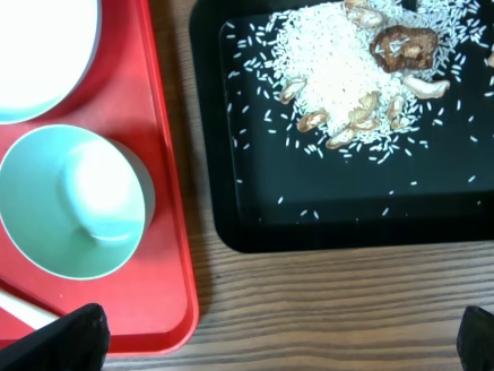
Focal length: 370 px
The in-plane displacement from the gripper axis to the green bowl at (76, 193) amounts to 0.182 m left and 0.065 m down.
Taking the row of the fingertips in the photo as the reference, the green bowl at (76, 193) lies above it.
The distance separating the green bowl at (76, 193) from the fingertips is 0.289 m.
